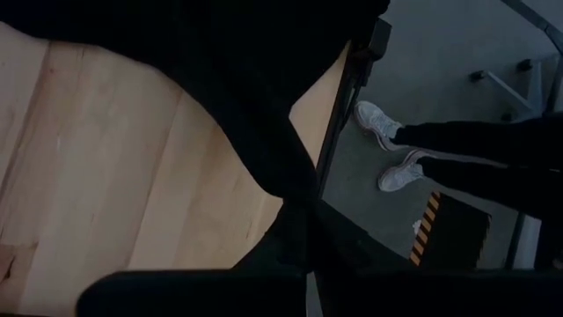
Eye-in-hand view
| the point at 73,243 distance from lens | 31.3 cm |
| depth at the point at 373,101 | 139.4 cm |
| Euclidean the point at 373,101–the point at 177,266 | 126.2 cm |
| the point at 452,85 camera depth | 152.9 cm |
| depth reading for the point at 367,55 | 37.1 cm |
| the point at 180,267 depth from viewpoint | 35.1 cm |
